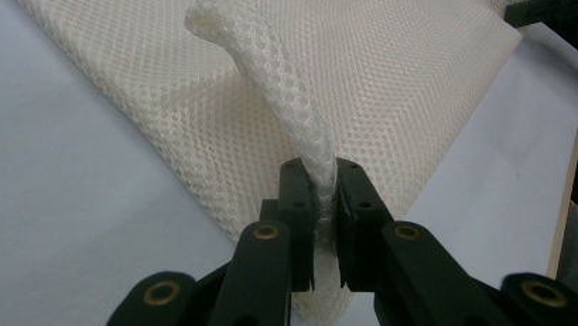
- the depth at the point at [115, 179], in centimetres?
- Looks like 12.0 centimetres.
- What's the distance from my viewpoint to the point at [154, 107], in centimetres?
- It's about 12.0 centimetres away.
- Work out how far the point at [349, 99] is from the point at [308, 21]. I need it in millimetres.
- They're about 66 millimetres apart.
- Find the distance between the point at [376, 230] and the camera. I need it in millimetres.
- 78 millimetres from the camera.
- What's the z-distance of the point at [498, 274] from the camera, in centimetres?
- Close to 17.1 centimetres.
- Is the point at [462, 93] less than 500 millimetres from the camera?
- yes
